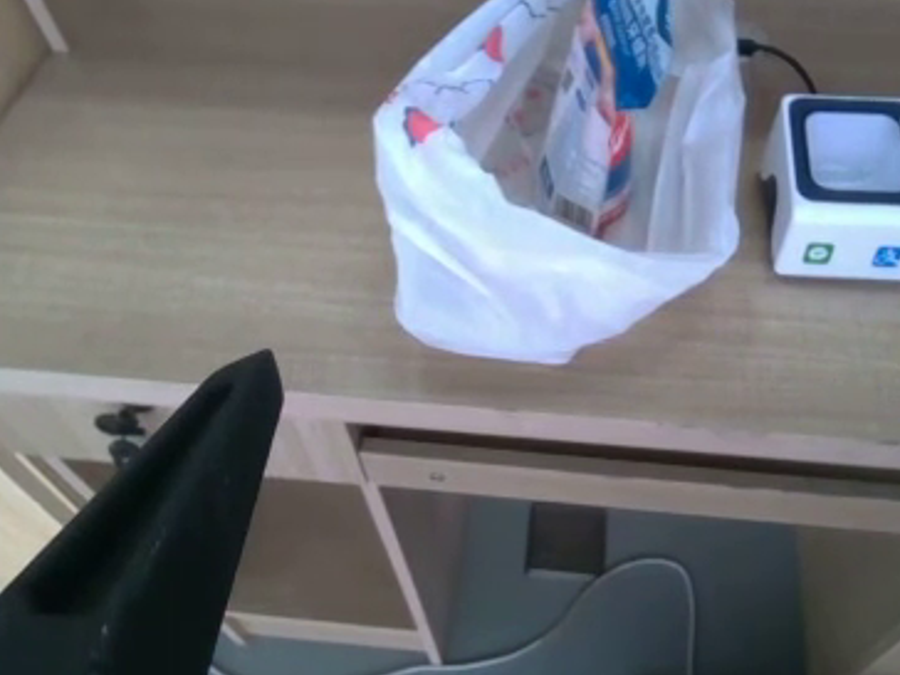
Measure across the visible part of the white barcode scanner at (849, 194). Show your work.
Real size ≈ 12.0 cm
Endpoints: (846, 279), (854, 96)
Size in the image = √((854 − 846)² + (279 − 96)²) = 183 px
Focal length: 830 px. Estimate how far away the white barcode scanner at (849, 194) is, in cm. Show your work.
Distance from the camera = focal length × real size / size in the image = 830 × 12.0 / 183 = 54.4 cm
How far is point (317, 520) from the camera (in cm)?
105.6
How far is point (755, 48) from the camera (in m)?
0.657
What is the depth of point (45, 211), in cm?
56.9
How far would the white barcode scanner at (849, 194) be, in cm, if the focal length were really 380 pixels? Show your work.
Distance from the camera = focal length × real size / size in the image = 380 × 12.0 / 183 = 24.9 cm
